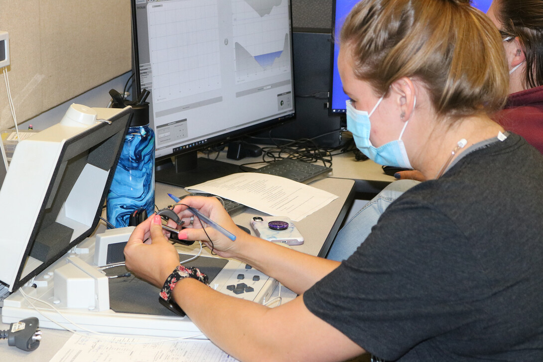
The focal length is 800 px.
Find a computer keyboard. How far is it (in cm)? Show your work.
Pixel: (283, 171)
Edges: (187, 195), (329, 167)
Apparent span = sqrt((329 - 187)**2 + (195 - 167)**2) = 145 px
Actual span ~ 30.3 cm
Depth = focal length * actual span / apparent span = 800 * 30.3 / 145 = 167.2 cm
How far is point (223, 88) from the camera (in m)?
1.653
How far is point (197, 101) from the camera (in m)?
1.595
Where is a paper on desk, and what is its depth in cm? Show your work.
Pixel: (267, 193)
Edges: (186, 187), (336, 198)
Apparent span = sqrt((336 - 186)**2 + (198 - 187)**2) = 150 px
Actual span ~ 28.6 cm
Depth = focal length * actual span / apparent span = 800 * 28.6 / 150 = 152.5 cm
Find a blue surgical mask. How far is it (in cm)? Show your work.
Pixel: (365, 145)
Edges: (347, 111), (412, 168)
Apparent span = sqrt((412 - 347)**2 + (168 - 111)**2) = 86 px
Actual span ~ 12.8 cm
Depth = focal length * actual span / apparent span = 800 * 12.8 / 86 = 119.1 cm
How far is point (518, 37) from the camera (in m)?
1.457
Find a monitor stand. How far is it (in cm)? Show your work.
Pixel: (192, 170)
Edges: (155, 173), (238, 167)
Apparent span = sqrt((238 - 155)**2 + (173 - 167)**2) = 83 px
Actual span ~ 17.7 cm
Depth = focal length * actual span / apparent span = 800 * 17.7 / 83 = 170.6 cm
